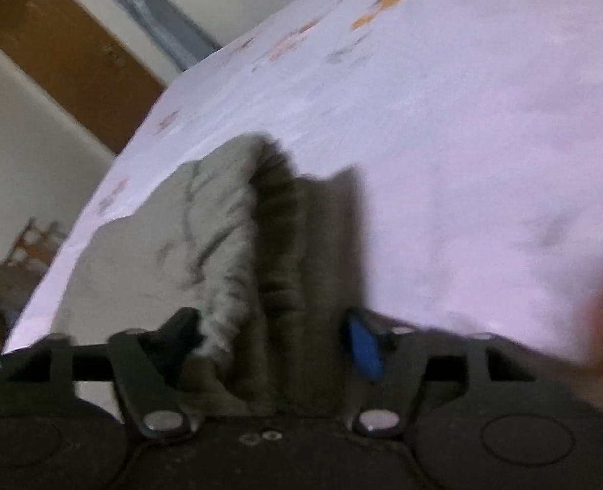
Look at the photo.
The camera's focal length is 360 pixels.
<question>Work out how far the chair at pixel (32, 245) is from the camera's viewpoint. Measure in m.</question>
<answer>The range from the camera to the chair at pixel (32, 245) is 1.75 meters.</answer>
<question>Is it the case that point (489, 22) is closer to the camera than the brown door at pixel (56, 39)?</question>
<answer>Yes.</answer>
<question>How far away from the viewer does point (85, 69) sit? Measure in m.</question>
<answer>The distance from the camera to point (85, 69) is 1.72 meters.</answer>
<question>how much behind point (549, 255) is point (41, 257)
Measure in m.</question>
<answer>In this image, point (41, 257) is behind point (549, 255) by roughly 1.68 meters.</answer>
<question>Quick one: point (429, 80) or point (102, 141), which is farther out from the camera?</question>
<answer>Between point (102, 141) and point (429, 80), the greater distance from the camera belongs to point (102, 141).</answer>
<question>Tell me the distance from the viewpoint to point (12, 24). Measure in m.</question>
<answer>The depth of point (12, 24) is 1.44 meters.</answer>
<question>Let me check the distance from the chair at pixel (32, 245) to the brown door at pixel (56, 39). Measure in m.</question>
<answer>The segment joining the chair at pixel (32, 245) and the brown door at pixel (56, 39) has a length of 1.27 meters.</answer>
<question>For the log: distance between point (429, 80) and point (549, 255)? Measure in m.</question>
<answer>A straight line from point (429, 80) to point (549, 255) would be 0.15 meters long.</answer>
